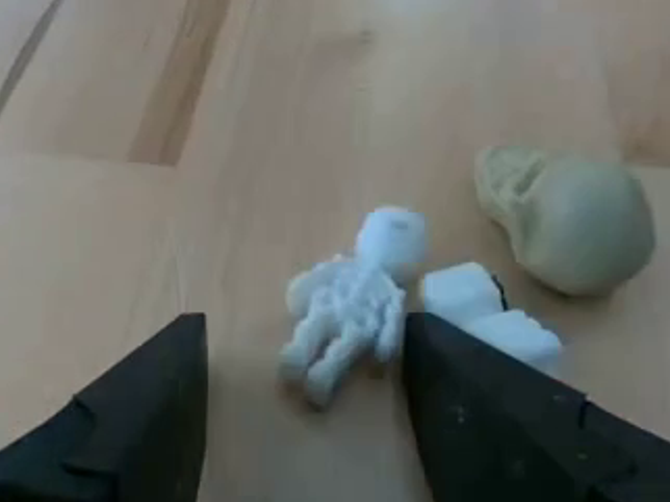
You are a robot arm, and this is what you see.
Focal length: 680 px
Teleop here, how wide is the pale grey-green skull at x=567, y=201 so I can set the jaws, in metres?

Around 0.027 metres, I'd say.

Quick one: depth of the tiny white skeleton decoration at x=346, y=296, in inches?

The camera is 4.3 inches from the tiny white skeleton decoration at x=346, y=296.

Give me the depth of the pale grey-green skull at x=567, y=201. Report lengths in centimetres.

I'd estimate 10.8 centimetres.

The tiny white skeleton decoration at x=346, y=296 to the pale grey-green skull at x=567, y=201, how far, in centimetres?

It comes to 3.8 centimetres.

